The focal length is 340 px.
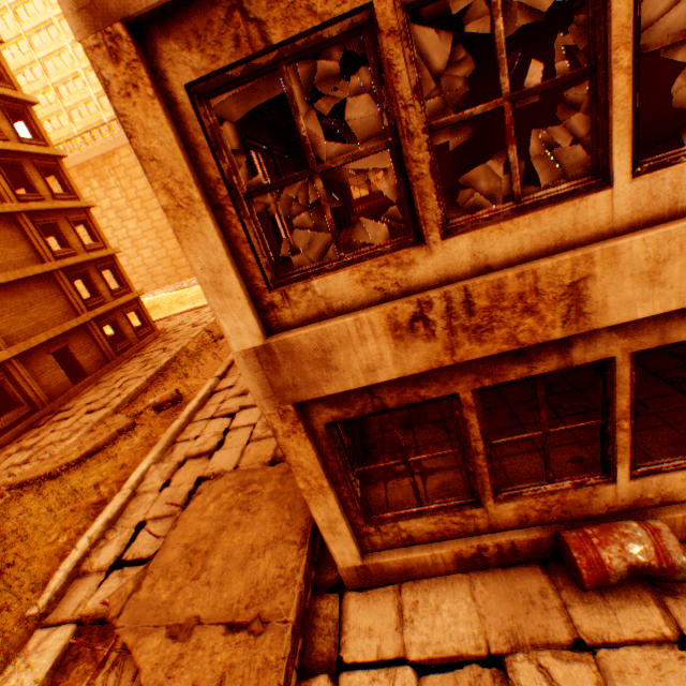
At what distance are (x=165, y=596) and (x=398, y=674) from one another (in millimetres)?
3070

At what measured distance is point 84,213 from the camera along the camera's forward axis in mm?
22062

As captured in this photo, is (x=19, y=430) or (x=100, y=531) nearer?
(x=100, y=531)

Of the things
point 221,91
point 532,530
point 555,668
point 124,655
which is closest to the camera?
point 221,91

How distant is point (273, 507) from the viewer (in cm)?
533

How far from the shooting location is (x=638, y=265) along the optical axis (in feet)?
8.57

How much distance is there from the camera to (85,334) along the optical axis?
65.1 feet

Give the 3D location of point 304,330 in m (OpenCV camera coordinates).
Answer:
(-0.33, -0.11, 3.00)

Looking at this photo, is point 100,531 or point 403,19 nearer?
point 403,19

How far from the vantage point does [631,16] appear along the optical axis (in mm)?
2174

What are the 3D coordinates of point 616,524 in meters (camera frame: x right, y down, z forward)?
(2.77, 1.84, 3.47)

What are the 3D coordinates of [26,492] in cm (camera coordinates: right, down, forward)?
(-877, 414, 950)

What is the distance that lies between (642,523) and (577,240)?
116 inches

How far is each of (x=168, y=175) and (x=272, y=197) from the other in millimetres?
2607

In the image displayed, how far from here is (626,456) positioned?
3.49 m

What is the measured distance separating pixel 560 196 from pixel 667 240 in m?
0.83

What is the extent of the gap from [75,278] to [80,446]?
14.5 m

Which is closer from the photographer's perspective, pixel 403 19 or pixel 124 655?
pixel 403 19

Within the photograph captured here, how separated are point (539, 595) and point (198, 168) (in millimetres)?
5220

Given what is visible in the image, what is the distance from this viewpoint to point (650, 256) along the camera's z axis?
258 cm

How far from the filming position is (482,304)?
280cm

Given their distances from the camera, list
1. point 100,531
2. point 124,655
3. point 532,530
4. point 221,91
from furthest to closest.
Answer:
point 100,531
point 124,655
point 532,530
point 221,91

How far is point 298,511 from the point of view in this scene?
5.07m
